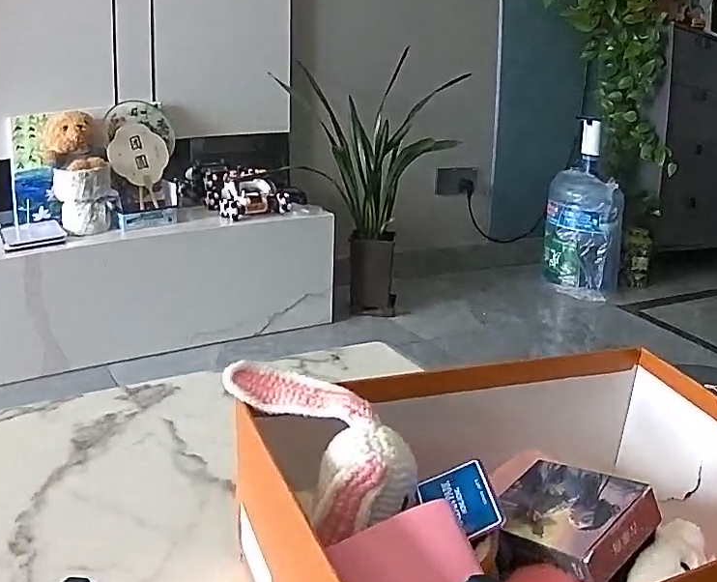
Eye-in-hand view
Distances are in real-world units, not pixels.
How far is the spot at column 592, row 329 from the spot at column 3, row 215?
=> roughly 1.67 meters
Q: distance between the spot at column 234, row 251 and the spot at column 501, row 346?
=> roughly 0.73 meters
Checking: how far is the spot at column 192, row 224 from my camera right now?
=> roughly 1.71 meters
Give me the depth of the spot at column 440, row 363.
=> roughly 1.76 meters
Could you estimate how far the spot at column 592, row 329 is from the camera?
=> roughly 2.07 meters
